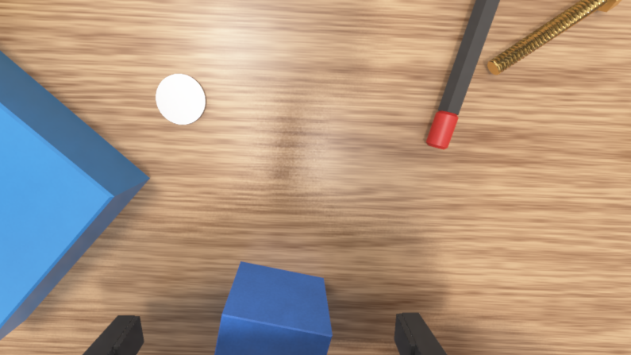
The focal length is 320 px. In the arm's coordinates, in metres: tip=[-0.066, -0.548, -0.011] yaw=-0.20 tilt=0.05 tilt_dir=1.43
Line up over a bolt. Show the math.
Bolt: at (555, 28)
Spot straight below the gripper: (271, 301)
Offset right in the image ≈ 0.098 m
Offset up in the image ≈ 0.108 m
Image right, in the arm's axes = (cos(yaw), sin(yaw)) = (cos(-0.20), sin(-0.20)) = (0.980, -0.199)
Image up, in the arm's axes = (-sin(yaw), cos(yaw)) = (0.199, 0.980)
Move = offset right × image right + offset up × image up = 0.098 × (0.980, -0.199) + 0.108 × (0.199, 0.980) = (0.118, 0.086) m
Goal = tip + move = (-0.066, -0.548) + (0.118, 0.086) = (0.052, -0.462) m
Distance to move = √(0.118² + 0.086²) = 0.146 m
Lined up before the move (within 0.02 m)? 0.146 ≥ 0.02, so no
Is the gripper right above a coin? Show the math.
Coin: at (181, 99)
Spot straight below the gripper: (271, 301)
Offset right in the image ≈ -0.031 m
Offset up in the image ≈ 0.086 m
Image right, in the arm's axes = (cos(yaw), sin(yaw)) = (cos(-0.20), sin(-0.20)) = (0.980, -0.199)
Image up, in the arm's axes = (-sin(yaw), cos(yaw)) = (0.199, 0.980)
Move = offset right × image right + offset up × image up = -0.031 × (0.980, -0.199) + 0.086 × (0.199, 0.980) = (-0.013, 0.090) m
Goal = tip + move = (-0.066, -0.548) + (-0.013, 0.090) = (-0.079, -0.458) m
Distance to move = √((-0.013)² + 0.090²) = 0.091 m
Lined up (within 0.02 m)? 0.091 ≥ 0.02, so no
